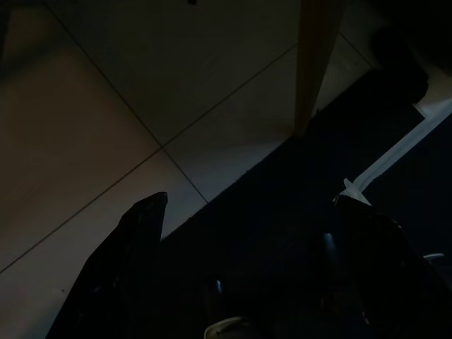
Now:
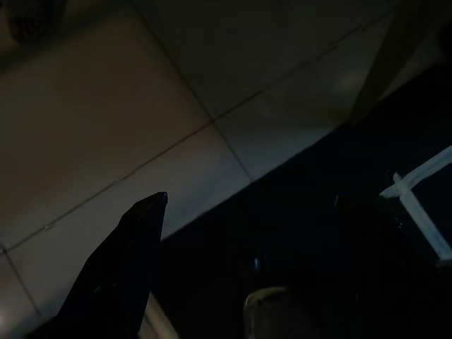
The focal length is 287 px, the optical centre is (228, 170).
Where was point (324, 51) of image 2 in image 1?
[265, 67]
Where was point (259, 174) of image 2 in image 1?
[213, 194]
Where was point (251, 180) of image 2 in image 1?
[206, 201]
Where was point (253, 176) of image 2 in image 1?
[207, 197]
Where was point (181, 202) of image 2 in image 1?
hidden
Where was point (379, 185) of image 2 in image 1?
[332, 191]
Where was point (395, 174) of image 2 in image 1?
[345, 179]
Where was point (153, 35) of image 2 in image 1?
[96, 67]
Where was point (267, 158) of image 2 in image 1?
[219, 178]
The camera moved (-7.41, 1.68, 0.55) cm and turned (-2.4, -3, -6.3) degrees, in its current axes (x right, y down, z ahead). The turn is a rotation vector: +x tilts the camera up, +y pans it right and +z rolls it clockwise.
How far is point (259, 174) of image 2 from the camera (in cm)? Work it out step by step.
Match in image 1: (213, 194)
Lens distortion: small
Corrected for the turn = (213, 194) rotated by (2.4, 3, 6.3) degrees = (226, 181)
Disparity in x = 226 - 259 = -33 px
Pixels from centre = 226 - 228 = -2 px
Depth = (focal length * move right - pixels from centre * move ahead) / disparity = (287 * (-7.41) - (-2) * 0.55) / (-33) = (-2126.67 - (-1.1)) / (-33) = -2125.57 / (-33) = 64.4 cm
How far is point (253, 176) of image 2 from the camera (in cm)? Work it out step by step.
Match in image 1: (207, 197)
Lens distortion: small
Corrected for the turn = (207, 197) rotated by (2.4, 3, 6.3) degrees = (220, 183)
Disparity in x = 220 - 253 = -33 px
Pixels from centre = 220 - 228 = -8 px
Depth = (focal length * move right - pixels from centre * move ahead) / disparity = (287 * (-7.41) - (-8) * 0.55) / (-33) = (-2126.67 - (-4.4)) / (-33) = -2122.27 / (-33) = 64.3 cm
